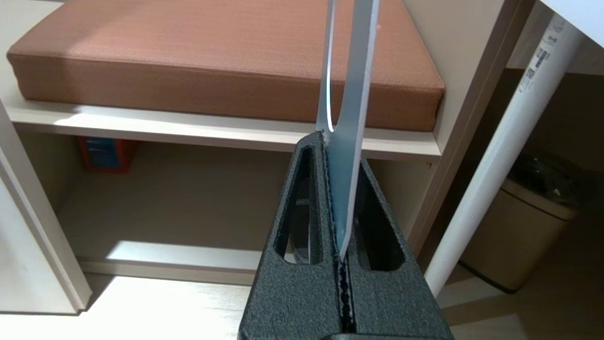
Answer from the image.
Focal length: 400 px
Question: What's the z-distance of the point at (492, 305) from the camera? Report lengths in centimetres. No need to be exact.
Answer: About 93 cm from the camera.

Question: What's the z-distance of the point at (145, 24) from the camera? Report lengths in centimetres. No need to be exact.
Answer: About 66 cm from the camera.

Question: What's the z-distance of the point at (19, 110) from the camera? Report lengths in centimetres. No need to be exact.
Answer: About 61 cm from the camera.

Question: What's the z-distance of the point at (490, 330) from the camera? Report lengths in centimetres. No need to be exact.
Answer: About 88 cm from the camera.

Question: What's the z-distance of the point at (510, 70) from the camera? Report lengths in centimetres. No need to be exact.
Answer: About 54 cm from the camera.

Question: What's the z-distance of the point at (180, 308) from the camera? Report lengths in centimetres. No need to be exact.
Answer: About 83 cm from the camera.

